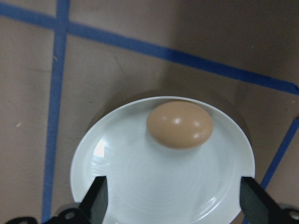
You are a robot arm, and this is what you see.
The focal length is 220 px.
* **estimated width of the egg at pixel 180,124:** 2.2 inches
